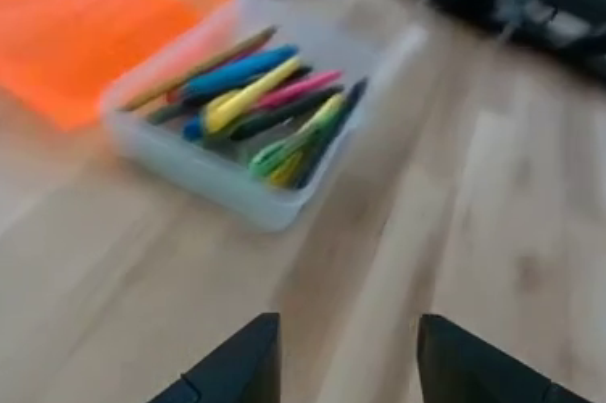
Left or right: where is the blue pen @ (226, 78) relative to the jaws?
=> The blue pen @ (226, 78) is positioned to the gripper's left.
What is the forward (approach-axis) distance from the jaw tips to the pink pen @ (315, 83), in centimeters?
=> Ignoring sideways offset, the pink pen @ (315, 83) is ahead of the fingertips along the tool axis by 33.1 centimeters.
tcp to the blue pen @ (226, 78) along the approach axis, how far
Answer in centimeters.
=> The blue pen @ (226, 78) lies ahead of the gripper tips, along the gripper axis, by 29.4 centimeters.
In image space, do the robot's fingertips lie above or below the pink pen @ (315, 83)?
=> In the picture, the robot's fingertips are below the pink pen @ (315, 83).
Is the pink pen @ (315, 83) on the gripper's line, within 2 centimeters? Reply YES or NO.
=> NO
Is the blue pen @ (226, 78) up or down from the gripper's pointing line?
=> In the tool frame, pointing straight at the blue pen @ (226, 78) requires the gripper to move up.
